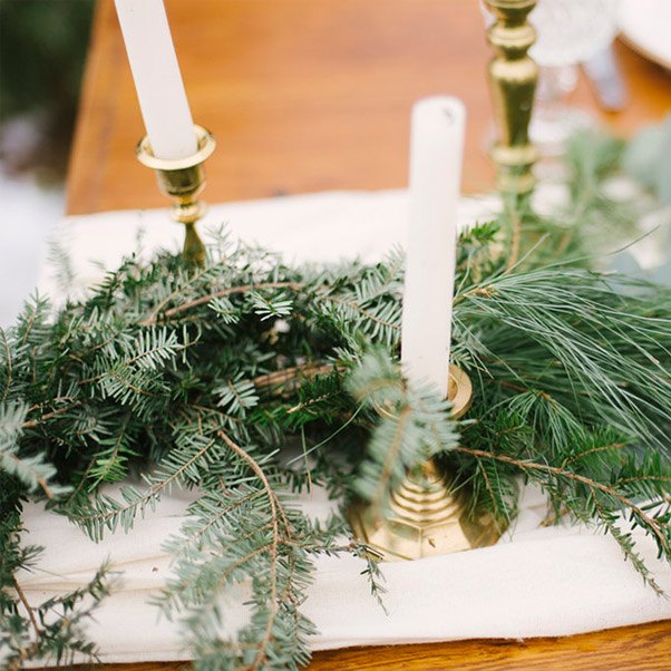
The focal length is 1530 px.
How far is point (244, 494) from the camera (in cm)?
69.8
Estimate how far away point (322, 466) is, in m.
0.765
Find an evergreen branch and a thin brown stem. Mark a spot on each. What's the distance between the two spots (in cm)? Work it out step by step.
Evergreen branch: pixel (272, 546), depth: about 67.2 cm
Thin brown stem: pixel (212, 297), depth: about 72.1 cm
Difference across the image: about 11.6 cm
Depth difference = 72.1 - 67.2 = 4.9 cm
Straight-line distance = sqrt(difference across the image^2 + depth difference^2) = sqrt(11.6^2 + 4.9^2) = 12.6 cm
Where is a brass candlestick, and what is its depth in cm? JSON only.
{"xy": [427, 506], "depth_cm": 72.8}
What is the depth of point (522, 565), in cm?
71.9
